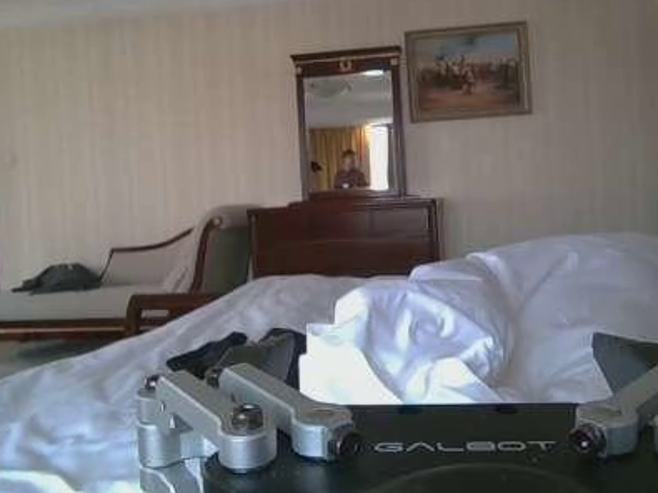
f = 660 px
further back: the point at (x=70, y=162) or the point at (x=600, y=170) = The point at (x=70, y=162).
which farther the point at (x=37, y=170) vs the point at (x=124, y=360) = The point at (x=37, y=170).
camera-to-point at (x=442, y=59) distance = 4.16 meters.
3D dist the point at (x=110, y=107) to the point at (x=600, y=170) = 3.38 meters.
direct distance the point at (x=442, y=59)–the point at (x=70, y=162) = 2.72 meters.
